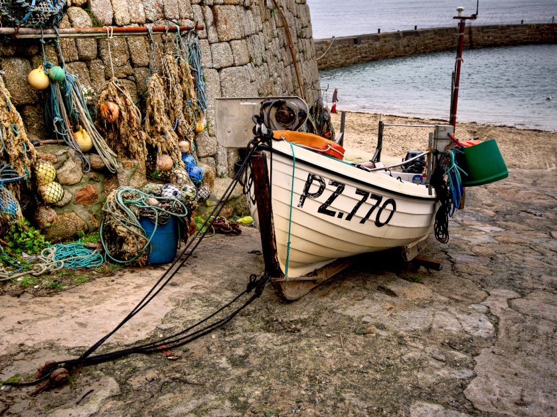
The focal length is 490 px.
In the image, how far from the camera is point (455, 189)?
202 inches

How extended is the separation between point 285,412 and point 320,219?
1665 millimetres

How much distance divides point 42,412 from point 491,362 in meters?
3.08

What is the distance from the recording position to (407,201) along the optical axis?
475 centimetres

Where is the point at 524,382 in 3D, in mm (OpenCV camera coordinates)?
(1693, 1201, 3440)

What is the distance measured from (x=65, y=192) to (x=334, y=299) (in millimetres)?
3151

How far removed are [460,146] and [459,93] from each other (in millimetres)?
23710

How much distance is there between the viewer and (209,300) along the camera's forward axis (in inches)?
176

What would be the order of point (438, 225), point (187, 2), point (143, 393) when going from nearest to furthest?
point (143, 393)
point (438, 225)
point (187, 2)

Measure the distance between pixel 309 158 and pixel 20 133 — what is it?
307 centimetres

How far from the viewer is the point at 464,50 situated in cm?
4034

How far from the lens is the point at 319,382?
3388 millimetres

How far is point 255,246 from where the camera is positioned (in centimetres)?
614

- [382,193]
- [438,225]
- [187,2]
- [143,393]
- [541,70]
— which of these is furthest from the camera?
[541,70]

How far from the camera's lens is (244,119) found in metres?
4.66

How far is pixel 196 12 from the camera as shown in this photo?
6978 millimetres

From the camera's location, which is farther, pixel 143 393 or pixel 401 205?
pixel 401 205

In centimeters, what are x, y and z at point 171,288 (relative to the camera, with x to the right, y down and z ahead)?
(-102, 76, 470)

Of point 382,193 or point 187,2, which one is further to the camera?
point 187,2

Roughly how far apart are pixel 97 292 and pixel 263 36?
6249 mm

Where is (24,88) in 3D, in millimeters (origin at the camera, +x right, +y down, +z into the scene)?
(-2739, -1298, 5273)

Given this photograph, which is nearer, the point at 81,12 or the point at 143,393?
the point at 143,393

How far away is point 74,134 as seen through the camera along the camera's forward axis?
555cm
